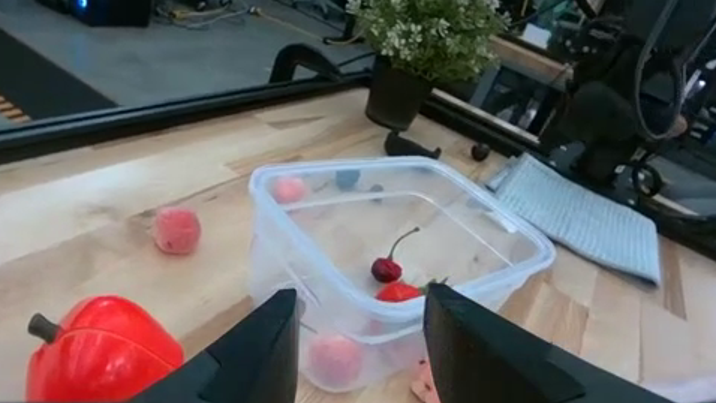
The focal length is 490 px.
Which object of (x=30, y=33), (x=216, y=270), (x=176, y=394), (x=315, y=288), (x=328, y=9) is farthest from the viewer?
(x=328, y=9)

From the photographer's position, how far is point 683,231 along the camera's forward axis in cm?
66.3

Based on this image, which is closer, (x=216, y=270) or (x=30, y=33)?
(x=216, y=270)

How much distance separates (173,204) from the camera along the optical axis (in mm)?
351

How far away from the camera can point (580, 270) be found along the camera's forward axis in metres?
0.495

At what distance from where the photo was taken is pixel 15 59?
2.291 m

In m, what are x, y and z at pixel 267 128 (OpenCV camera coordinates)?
(-0.100, -0.079, 0.526)

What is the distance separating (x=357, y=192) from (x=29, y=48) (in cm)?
285.9

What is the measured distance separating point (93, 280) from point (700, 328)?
525mm

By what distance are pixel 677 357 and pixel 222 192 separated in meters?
0.401

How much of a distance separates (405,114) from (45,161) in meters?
0.431

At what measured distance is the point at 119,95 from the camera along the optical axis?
7.661 ft

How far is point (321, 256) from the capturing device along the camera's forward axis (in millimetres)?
220

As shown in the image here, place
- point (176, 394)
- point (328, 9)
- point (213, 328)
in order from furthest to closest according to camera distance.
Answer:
point (328, 9), point (213, 328), point (176, 394)

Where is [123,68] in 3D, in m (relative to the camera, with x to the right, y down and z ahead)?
(-1.319, -0.749, 2.638)

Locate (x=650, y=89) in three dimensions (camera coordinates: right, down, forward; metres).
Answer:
(0.340, -0.130, 0.602)

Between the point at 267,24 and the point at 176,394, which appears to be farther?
the point at 267,24

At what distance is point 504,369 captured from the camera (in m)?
0.071

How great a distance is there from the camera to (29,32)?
103.01 inches

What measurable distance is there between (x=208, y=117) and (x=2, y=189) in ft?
0.733

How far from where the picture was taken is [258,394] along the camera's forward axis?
0.065 m

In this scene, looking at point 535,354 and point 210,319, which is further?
point 210,319

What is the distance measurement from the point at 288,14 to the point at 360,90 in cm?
468.4
